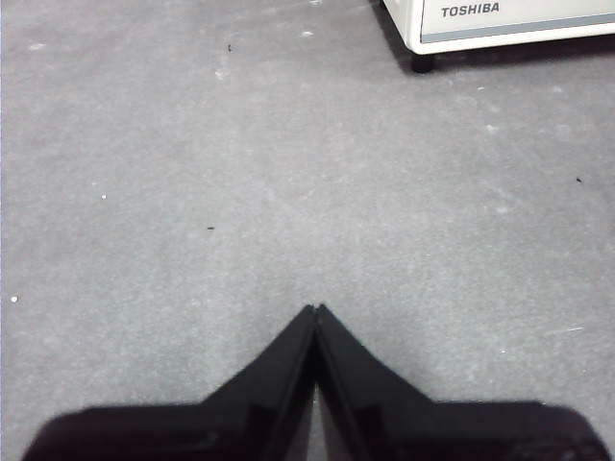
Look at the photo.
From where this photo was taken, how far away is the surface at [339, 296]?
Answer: 21.3 centimetres.
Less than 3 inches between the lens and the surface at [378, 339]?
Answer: Nope.
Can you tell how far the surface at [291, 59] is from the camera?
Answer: 39.3 centimetres.
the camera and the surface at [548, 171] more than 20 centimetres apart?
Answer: Yep.
